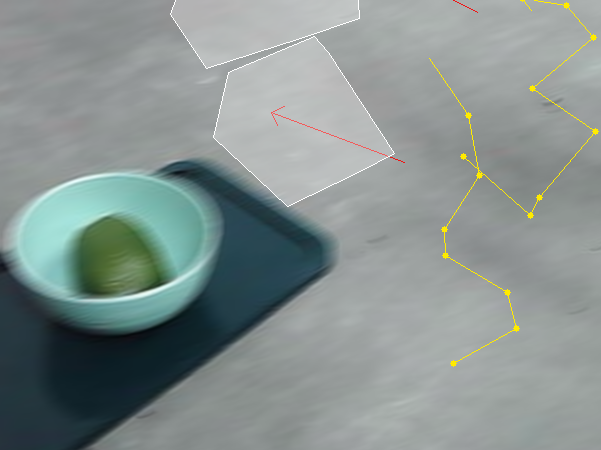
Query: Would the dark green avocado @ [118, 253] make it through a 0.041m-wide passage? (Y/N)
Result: N
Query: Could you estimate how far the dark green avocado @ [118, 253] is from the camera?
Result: 0.533m
